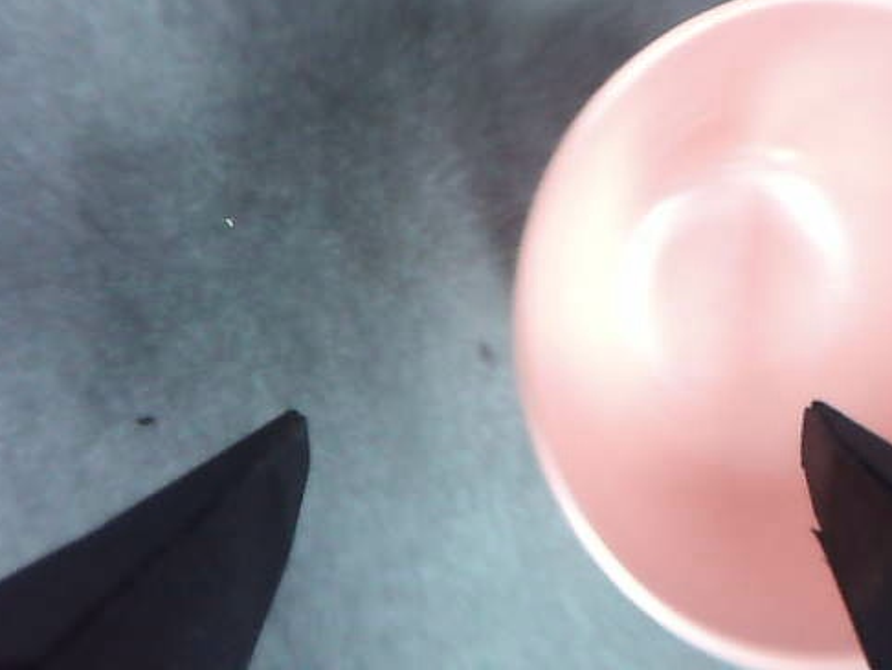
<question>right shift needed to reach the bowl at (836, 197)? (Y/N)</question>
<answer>Y.</answer>
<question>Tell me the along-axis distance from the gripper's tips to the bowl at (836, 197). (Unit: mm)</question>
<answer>80</answer>
